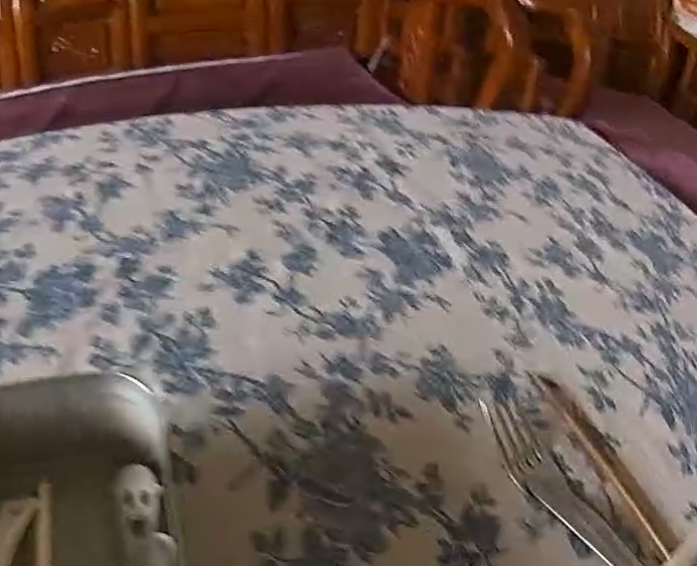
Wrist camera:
Depth of the surface at 203,304 from the viewer?
=> 353 millimeters, roughly.
Depth of the metal fork at 548,474 from the viewer?
=> 276 millimeters, roughly.
Depth of the metal tray at 6,398 from the viewer?
=> 217 millimeters, roughly.
